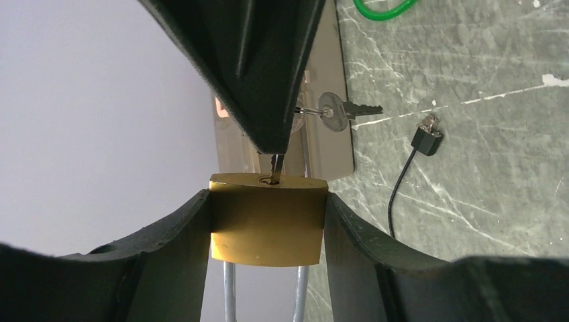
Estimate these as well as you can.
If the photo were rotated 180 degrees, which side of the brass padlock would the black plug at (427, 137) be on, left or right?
left
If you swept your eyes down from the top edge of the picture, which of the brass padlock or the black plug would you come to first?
the black plug
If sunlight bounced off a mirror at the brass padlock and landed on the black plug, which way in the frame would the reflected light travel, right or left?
right
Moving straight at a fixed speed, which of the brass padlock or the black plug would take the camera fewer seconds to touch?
the brass padlock
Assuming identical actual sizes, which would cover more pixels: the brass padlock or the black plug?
the brass padlock
